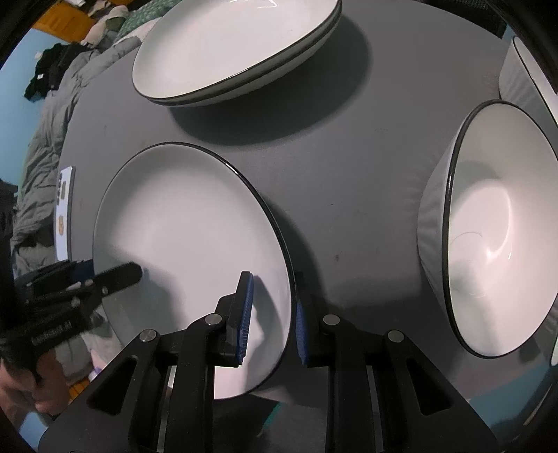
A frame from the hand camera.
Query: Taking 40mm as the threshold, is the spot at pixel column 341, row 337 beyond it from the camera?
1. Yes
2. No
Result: 1
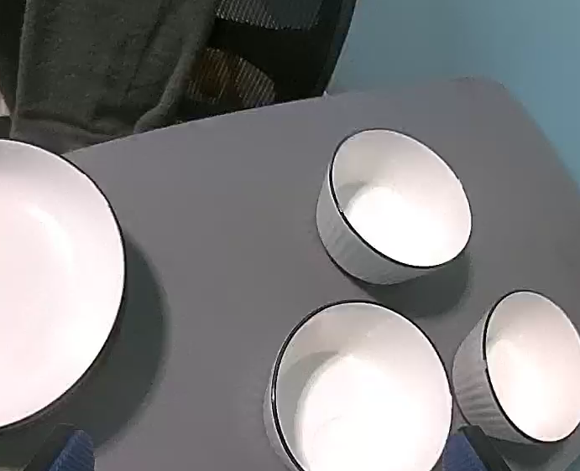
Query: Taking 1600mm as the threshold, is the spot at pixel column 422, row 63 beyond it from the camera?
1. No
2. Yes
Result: 1
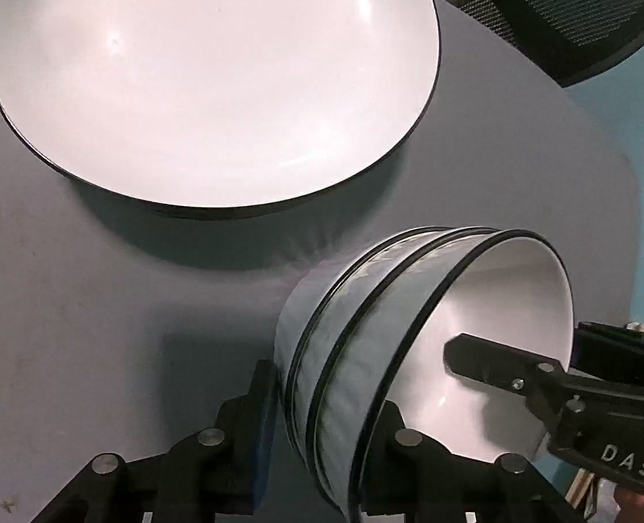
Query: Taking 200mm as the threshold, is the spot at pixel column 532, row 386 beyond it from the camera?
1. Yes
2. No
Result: 2
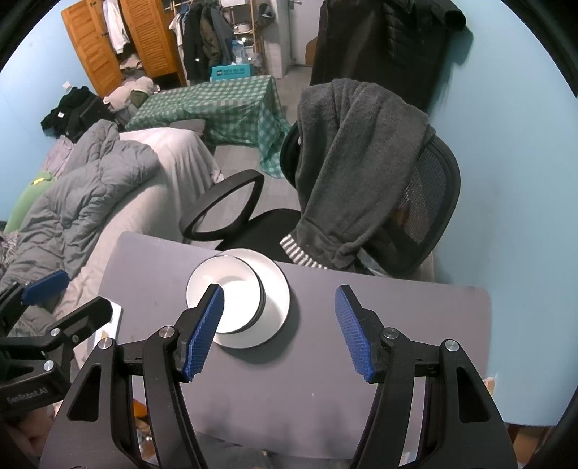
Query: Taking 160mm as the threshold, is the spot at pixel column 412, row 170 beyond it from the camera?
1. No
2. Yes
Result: 2
